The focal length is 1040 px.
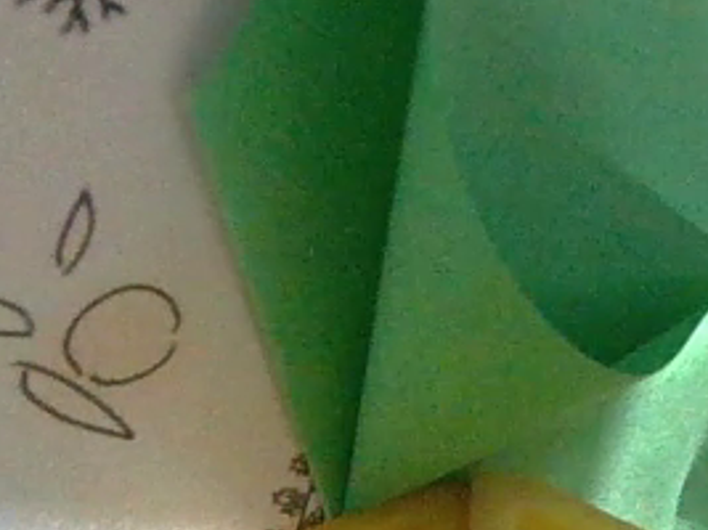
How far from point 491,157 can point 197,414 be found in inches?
1.07

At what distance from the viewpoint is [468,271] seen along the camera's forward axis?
2.94 inches

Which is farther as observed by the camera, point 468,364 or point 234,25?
point 468,364

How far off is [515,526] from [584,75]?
0.035m

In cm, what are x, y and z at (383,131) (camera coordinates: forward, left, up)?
(6.7, -0.2, 0.9)

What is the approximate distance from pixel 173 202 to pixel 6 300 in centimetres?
1.1

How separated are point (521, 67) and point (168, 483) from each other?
0.124 feet

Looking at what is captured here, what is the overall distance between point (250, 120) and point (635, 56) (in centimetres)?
3.2

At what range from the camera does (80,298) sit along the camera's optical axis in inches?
2.45

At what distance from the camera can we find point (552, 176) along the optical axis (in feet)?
0.259

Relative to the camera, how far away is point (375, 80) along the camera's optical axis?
0.214 feet

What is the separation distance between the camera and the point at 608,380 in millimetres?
92

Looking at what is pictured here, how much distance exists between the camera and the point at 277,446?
0.078 m

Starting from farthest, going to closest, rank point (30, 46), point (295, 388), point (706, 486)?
point (706, 486) > point (295, 388) > point (30, 46)

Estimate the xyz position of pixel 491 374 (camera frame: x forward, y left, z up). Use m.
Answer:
(0.081, -0.011, -0.008)

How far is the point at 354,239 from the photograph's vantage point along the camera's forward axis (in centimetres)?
7.1

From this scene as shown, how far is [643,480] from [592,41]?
0.056m

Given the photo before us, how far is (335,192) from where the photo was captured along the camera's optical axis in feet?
0.223

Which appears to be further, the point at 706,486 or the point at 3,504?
the point at 706,486

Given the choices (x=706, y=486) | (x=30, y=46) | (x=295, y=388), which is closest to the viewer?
(x=30, y=46)

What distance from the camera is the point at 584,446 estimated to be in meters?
0.100

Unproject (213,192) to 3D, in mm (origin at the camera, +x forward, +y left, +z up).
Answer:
(63, 8, 4)

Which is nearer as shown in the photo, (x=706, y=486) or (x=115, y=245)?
(x=115, y=245)
